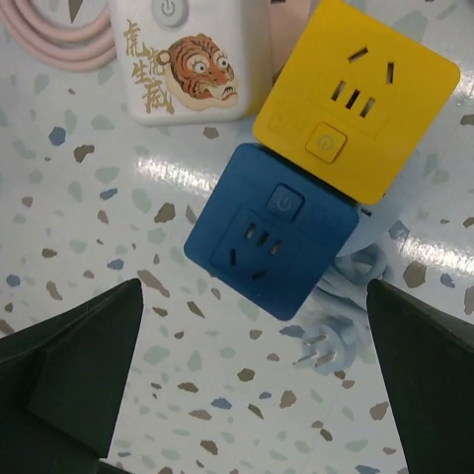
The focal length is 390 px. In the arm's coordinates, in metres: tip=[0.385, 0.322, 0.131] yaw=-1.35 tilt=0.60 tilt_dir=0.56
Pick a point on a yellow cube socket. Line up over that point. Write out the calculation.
Yellow cube socket: pixel (360, 91)
Where the gripper would land: (264, 270)
Error right in the image ≈ 0.035 m
Error up in the image ≈ 0.072 m
Image right, in the arm's axes = (cos(yaw), sin(yaw)) = (cos(-1.35), sin(-1.35)) = (0.219, -0.976)
Image up, in the arm's axes = (-sin(yaw), cos(yaw)) = (0.976, 0.219)
Move = error right · image right + error up · image up = 0.035 · (0.219, -0.976) + 0.072 · (0.976, 0.219) = (0.078, -0.018) m
New position = tip + move = (0.385, 0.322) + (0.078, -0.018) = (0.463, 0.304) m
Length of the move = √(0.078² + (-0.018)²) = 0.080 m
Already lined up (within 0.02 m)? 0.080 ≥ 0.02, so no
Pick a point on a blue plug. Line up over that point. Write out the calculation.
Blue plug: pixel (273, 226)
Where the gripper would land: (264, 270)
Error right in the image ≈ 0.002 m
Error up in the image ≈ 0.020 m
Image right, in the arm's axes = (cos(yaw), sin(yaw)) = (cos(-1.35), sin(-1.35)) = (0.219, -0.976)
Image up, in the arm's axes = (-sin(yaw), cos(yaw)) = (0.976, 0.219)
Move = error right · image right + error up · image up = 0.002 · (0.219, -0.976) + 0.020 · (0.976, 0.219) = (0.020, 0.002) m
New position = tip + move = (0.385, 0.322) + (0.020, 0.002) = (0.405, 0.324) m
Length of the move = √(0.020² + 0.002²) = 0.02010 m
Already lined up (within 0.02 m)? 0.02010 ≥ 0.02, so no
